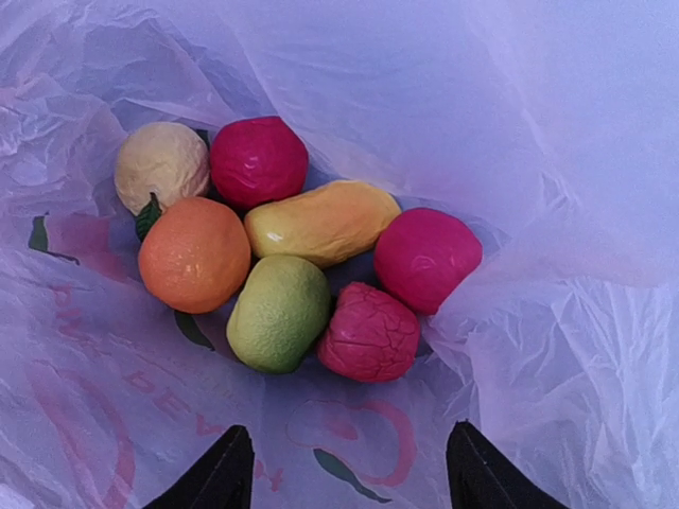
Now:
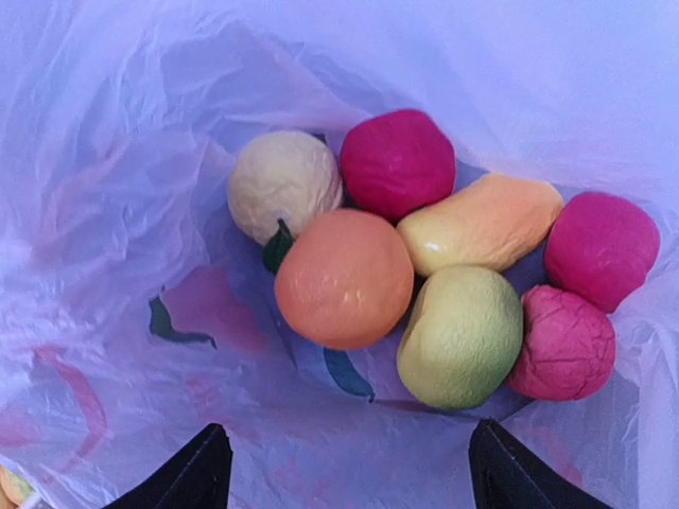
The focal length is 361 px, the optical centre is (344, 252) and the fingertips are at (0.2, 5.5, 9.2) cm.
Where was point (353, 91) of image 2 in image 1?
[237, 96]
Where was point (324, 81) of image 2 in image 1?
[214, 83]
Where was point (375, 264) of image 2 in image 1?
[211, 244]
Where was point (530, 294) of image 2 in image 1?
[347, 287]
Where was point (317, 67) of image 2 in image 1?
[212, 70]
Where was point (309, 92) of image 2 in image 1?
[199, 91]
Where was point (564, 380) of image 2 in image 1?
[358, 360]
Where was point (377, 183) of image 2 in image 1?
[233, 176]
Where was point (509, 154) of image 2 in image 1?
[359, 166]
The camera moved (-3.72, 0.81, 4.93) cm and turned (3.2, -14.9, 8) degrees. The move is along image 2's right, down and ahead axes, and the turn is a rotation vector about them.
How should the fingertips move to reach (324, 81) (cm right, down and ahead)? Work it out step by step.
In image 1: (214, 83)
Lens distortion: too large to triangulate
Estimated depth ≈ 20.9 cm
Right of the camera ≈ -1.3 cm
Down from the camera ≈ -10.8 cm
Offset = (right, down, depth) − fingertips = (-1.3, -10.8, 20.9) − (0.2, 5.5, 9.2) = (-1.5, -16.3, 11.7) cm
Would closing now pinch that exact spot? no
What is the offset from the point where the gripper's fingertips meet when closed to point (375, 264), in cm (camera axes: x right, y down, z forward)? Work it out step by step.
In image 1: (211, 244)
Lens distortion: too large to triangulate
Estimated depth ≈ 17.2 cm
Right of the camera = (x − centre x) × depth / focal length = (375 − 344) × 17.2 / 361 = 1.5 cm
Down from the camera = (y − centre y) × depth / focal length = (264 − 252) × 17.2 / 361 = 0.6 cm
Offset = (right, down, depth) − fingertips = (1.5, 0.6, 17.2) − (0.2, 5.5, 9.2) = (1.3, -4.9, 8.0) cm
Would closing now pinch that exact spot? no
